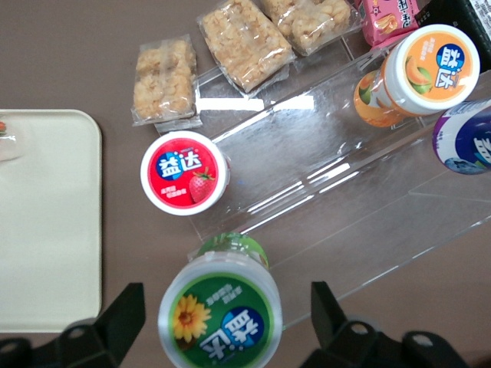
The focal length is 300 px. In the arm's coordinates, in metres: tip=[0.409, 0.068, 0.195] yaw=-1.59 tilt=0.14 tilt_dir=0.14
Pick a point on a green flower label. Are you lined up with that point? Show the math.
Green flower label: at (220, 316)
Where the gripper would land: (230, 285)
Error right in the image ≈ -0.002 m
Error up in the image ≈ -0.003 m
Image right, in the arm's axes = (cos(yaw), sin(yaw)) = (cos(-1.59), sin(-1.59)) = (-0.019, -1.000)
Image up, in the arm's axes = (-sin(yaw), cos(yaw)) = (1.000, -0.019)
Move = error right · image right + error up · image up = -0.002 · (-0.019, -1.000) + (-0.003) · (1.000, -0.019) = (-0.003, 0.002) m
Goal = tip + move = (0.409, 0.068) + (-0.003, 0.002) = (0.406, 0.070) m
Length of the move = √((-0.003)² + 0.002²) = 0.004 m
Lined up (within 0.02 m)? 0.004 < 0.02, so yes
